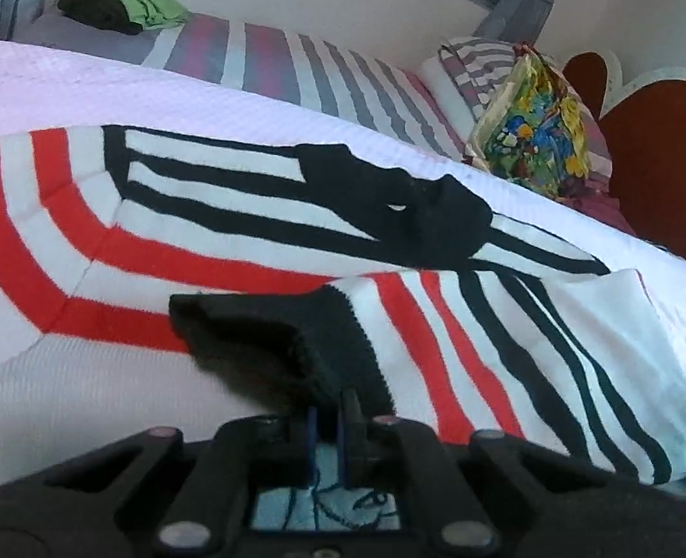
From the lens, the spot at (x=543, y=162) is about 120.3 cm away.
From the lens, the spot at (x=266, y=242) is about 21.8 cm away.
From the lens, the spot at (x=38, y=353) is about 13.0 cm away.
